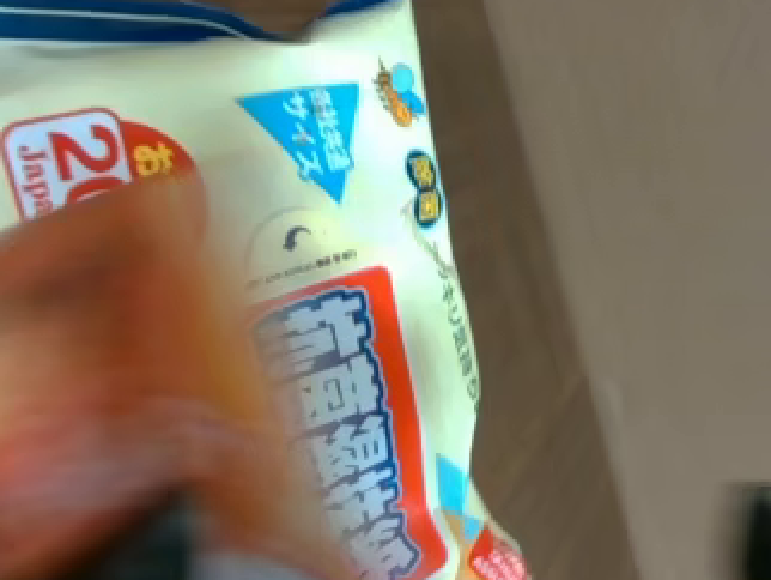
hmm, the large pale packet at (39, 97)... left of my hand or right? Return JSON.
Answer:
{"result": "left"}
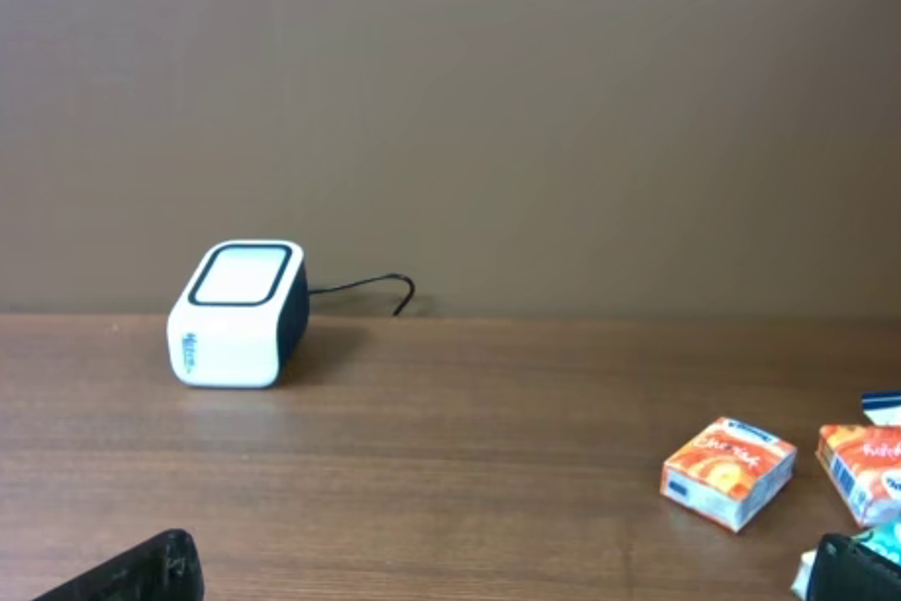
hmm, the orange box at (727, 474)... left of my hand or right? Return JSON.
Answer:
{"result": "right"}
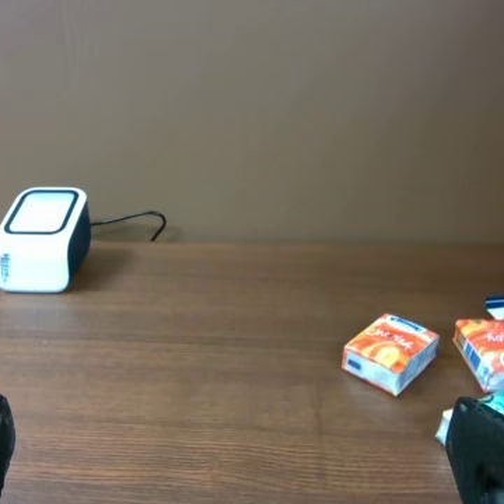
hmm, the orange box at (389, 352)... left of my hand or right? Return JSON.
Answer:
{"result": "right"}
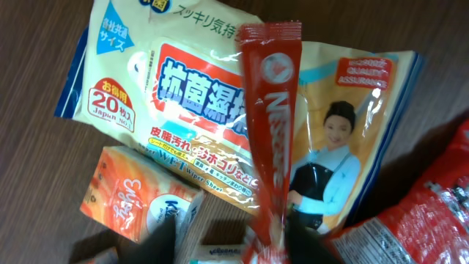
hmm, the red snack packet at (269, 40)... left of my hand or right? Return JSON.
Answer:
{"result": "right"}
